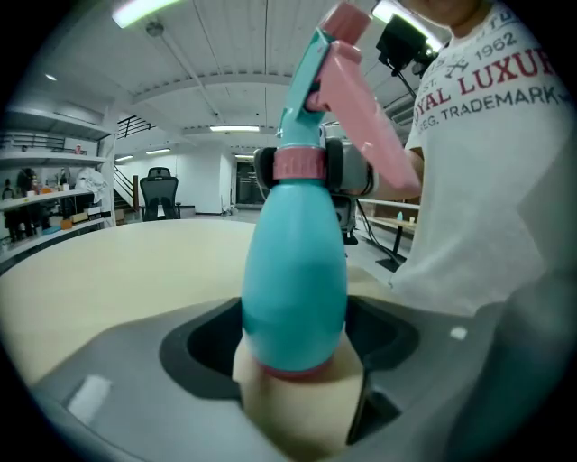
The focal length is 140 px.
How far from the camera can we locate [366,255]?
238.6cm

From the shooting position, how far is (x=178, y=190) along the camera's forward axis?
432.7 cm

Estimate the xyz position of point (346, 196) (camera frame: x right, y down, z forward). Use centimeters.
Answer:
(6.8, -4.4, 15.9)

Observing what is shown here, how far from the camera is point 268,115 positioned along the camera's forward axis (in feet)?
8.853

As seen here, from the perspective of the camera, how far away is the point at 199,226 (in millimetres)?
494

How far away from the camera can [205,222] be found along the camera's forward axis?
552mm

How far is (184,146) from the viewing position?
385.2 centimetres

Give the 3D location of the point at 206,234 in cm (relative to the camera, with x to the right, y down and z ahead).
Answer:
(-28.4, 0.9, 41.3)

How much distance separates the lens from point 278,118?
9.436ft

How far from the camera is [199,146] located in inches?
158.23

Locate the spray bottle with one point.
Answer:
(293, 272)
